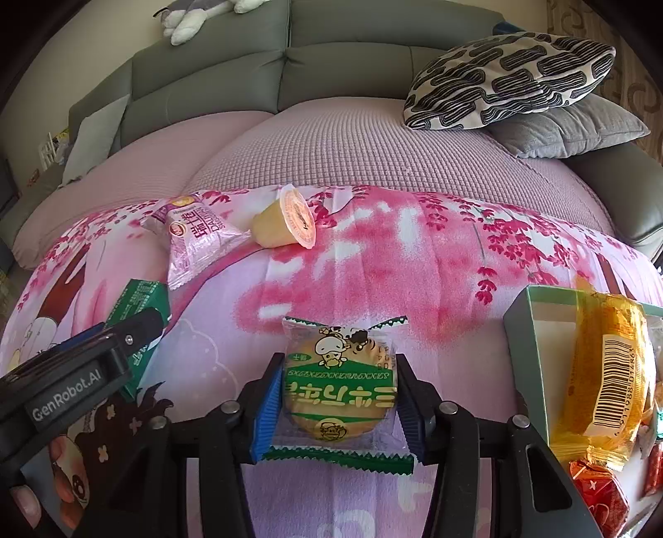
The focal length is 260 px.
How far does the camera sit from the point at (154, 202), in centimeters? 25.1 centimeters
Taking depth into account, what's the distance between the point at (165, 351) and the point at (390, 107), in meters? 0.543 meters
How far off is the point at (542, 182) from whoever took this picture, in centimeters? 24.1 centimeters
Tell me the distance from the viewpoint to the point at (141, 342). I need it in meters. 0.103 meters
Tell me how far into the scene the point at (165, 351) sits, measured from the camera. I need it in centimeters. 12.8 centimeters
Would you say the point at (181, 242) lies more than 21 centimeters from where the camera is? nope
